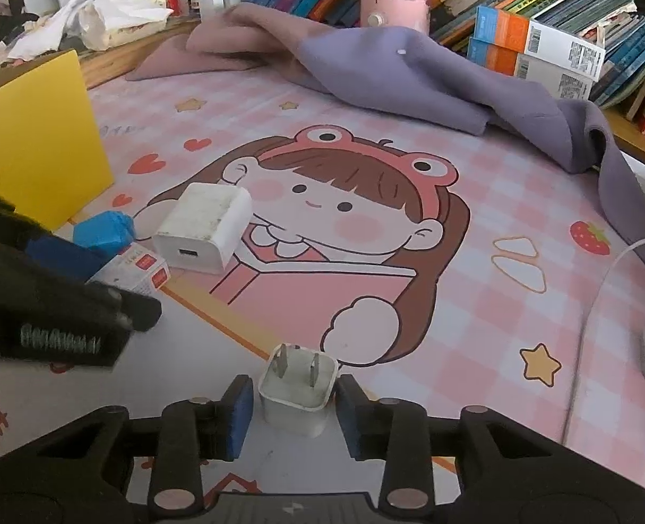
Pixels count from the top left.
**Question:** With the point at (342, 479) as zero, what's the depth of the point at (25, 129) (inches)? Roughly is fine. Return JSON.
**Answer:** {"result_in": 2}

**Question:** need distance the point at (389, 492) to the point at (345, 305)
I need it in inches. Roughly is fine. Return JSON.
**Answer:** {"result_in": 6}

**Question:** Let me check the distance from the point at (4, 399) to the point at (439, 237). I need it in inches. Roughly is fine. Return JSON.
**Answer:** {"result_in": 11}

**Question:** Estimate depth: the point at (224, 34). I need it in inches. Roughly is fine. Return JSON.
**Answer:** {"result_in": 17}

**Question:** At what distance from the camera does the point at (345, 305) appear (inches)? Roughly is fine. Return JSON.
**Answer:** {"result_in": 8}

